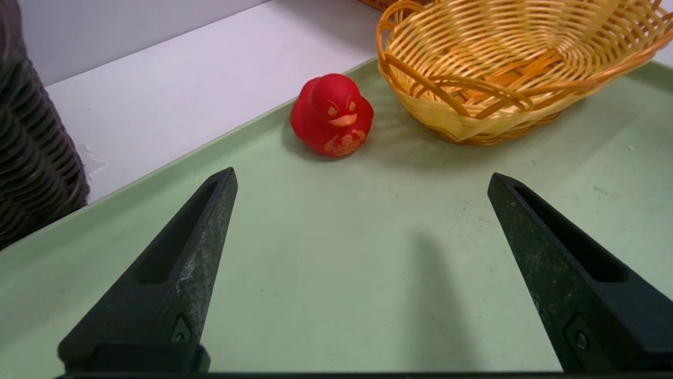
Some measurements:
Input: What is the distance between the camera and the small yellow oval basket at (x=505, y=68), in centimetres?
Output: 21.2
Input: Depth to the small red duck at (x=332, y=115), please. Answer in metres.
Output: 0.172
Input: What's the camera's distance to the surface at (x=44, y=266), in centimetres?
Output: 16.2
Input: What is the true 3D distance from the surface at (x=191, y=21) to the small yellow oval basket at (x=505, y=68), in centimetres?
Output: 26.2
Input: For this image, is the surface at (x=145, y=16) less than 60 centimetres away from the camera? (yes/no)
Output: Yes
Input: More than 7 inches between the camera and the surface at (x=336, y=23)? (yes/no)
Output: Yes
